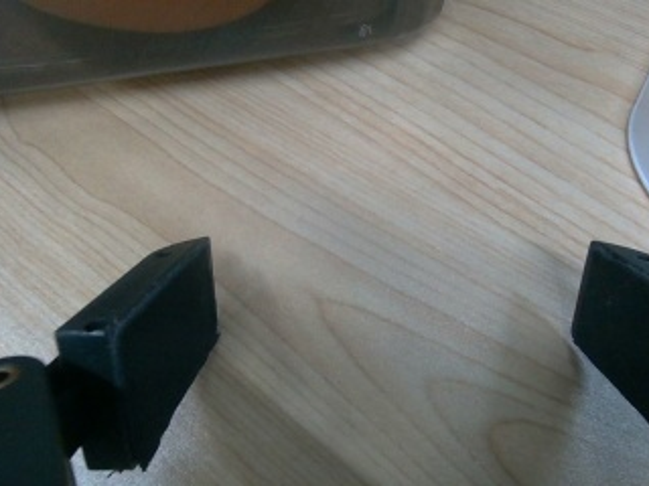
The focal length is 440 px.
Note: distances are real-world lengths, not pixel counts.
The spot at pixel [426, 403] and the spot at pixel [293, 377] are 3 centimeters apart.
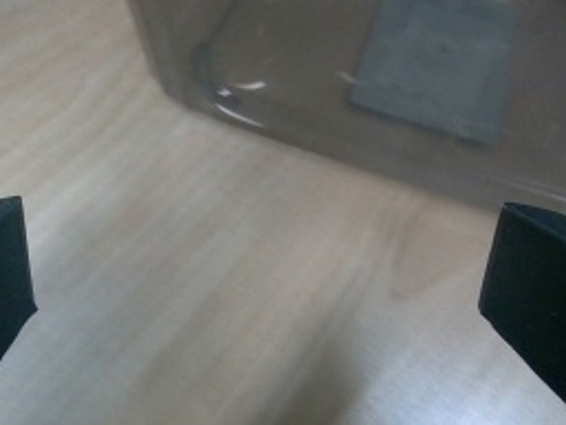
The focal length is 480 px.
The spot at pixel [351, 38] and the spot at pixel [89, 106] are 10 centimeters apart.
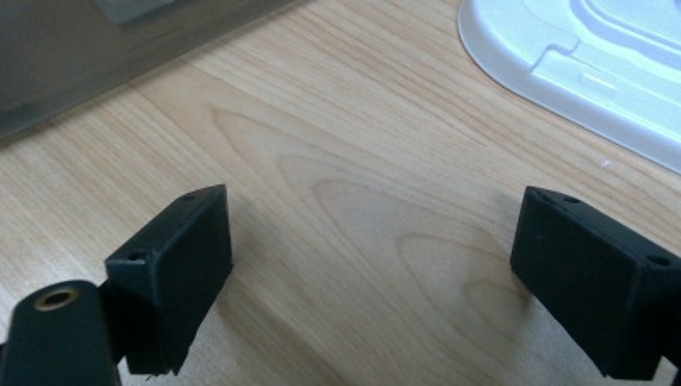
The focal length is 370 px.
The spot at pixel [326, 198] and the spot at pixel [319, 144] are 2 centimeters apart.
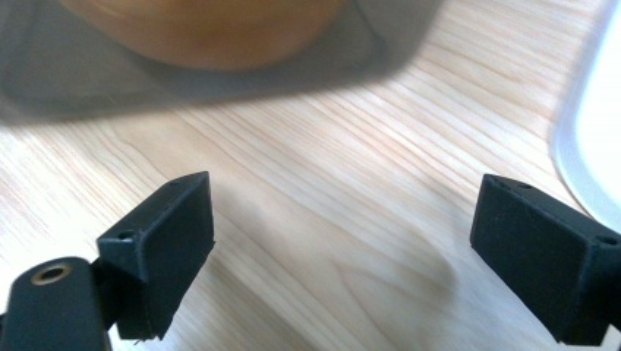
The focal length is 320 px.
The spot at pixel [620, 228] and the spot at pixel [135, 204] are 17 centimeters apart.
